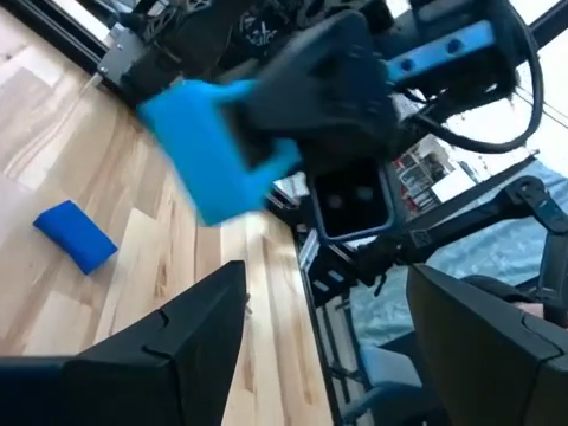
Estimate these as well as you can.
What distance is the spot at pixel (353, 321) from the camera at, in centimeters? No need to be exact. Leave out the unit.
266

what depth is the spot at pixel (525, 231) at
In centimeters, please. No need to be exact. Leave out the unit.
232

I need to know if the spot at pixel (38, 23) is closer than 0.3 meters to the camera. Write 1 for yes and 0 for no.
0

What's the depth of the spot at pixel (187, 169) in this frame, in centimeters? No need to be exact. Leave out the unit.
9

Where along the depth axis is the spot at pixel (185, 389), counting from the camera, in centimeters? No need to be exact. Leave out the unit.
6

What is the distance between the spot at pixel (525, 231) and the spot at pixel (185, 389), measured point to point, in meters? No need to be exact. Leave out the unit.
2.71

